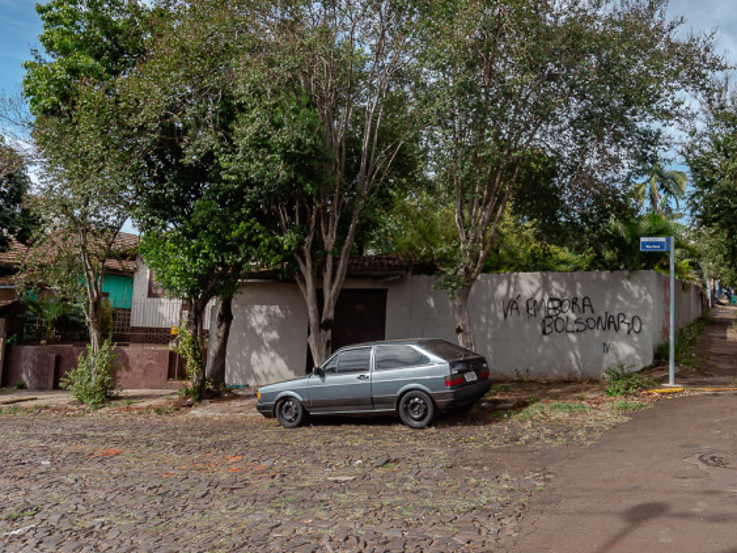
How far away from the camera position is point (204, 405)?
15.8m

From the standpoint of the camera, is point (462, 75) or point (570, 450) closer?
point (570, 450)

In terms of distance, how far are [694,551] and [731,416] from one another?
5627mm

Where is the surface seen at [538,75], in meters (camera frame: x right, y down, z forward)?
(3.04, -3.57, 11.79)

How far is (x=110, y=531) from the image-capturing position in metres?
6.12

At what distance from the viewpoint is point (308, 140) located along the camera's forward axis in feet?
40.8

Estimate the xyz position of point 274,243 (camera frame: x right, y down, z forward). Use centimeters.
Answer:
(-174, -67, 1395)

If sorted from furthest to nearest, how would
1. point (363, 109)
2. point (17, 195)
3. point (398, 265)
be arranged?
point (17, 195)
point (398, 265)
point (363, 109)

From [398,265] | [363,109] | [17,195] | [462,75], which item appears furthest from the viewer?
[17,195]

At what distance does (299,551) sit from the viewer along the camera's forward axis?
5227 mm

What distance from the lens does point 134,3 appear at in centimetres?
1527

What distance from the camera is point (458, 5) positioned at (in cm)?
1141

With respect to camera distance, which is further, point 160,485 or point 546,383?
point 546,383

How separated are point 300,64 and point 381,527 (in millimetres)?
9123

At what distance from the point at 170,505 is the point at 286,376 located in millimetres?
10717

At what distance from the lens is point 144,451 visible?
10289 mm

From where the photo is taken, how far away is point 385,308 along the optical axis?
17070mm

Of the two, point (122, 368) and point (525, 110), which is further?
point (122, 368)

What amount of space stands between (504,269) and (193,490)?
11.0 metres

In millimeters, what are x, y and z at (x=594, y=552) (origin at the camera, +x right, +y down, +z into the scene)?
(1615, 1950, 4702)

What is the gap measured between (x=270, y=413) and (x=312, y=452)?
315cm

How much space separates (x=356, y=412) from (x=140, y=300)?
17.5m

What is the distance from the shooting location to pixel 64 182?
14594 millimetres
